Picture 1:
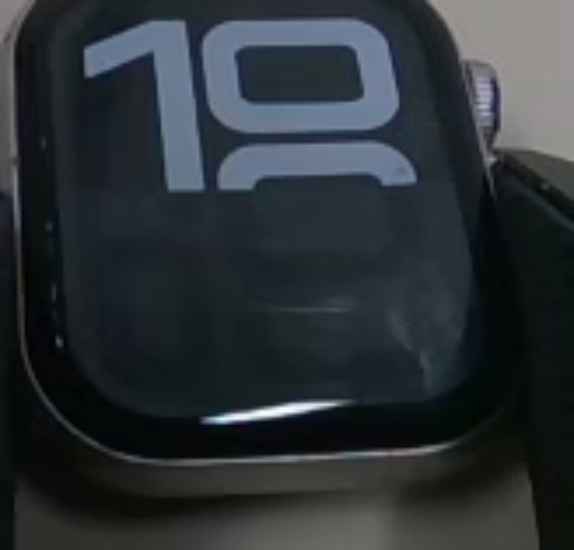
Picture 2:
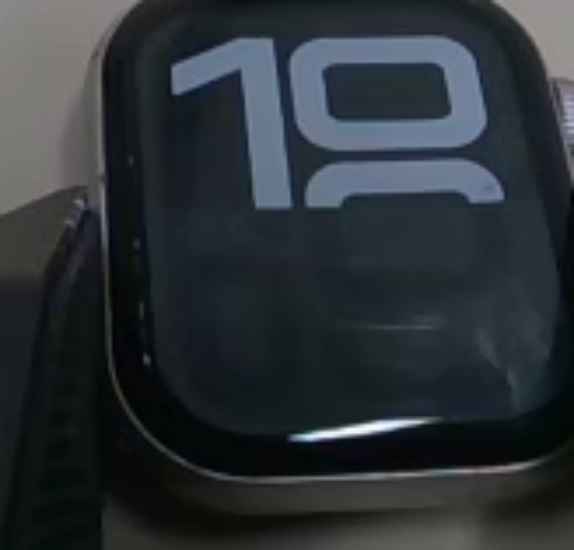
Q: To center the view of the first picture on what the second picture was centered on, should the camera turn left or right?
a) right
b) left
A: b
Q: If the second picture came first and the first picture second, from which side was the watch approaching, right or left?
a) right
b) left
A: a
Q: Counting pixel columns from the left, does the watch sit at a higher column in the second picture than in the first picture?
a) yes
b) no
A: a
